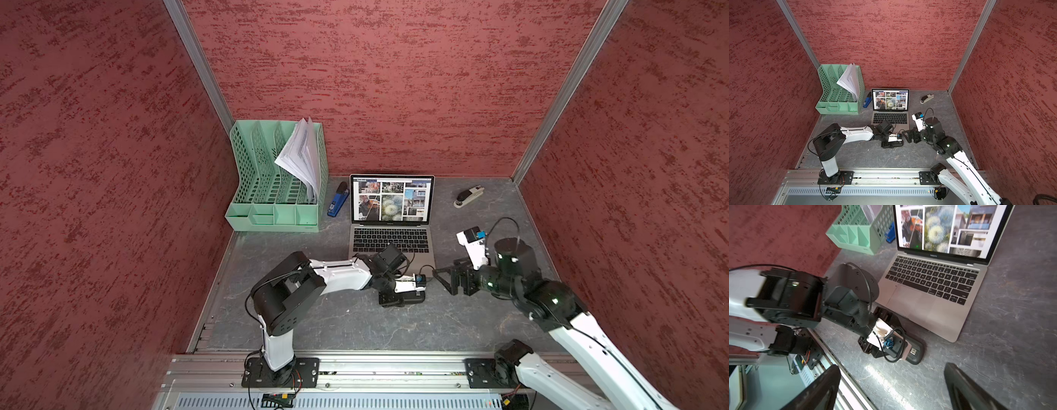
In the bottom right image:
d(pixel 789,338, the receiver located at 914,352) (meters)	0.409
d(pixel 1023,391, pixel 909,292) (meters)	0.308
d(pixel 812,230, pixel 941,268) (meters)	0.680
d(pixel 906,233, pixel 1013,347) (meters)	0.406
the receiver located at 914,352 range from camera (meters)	0.287
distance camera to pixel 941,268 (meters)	0.358
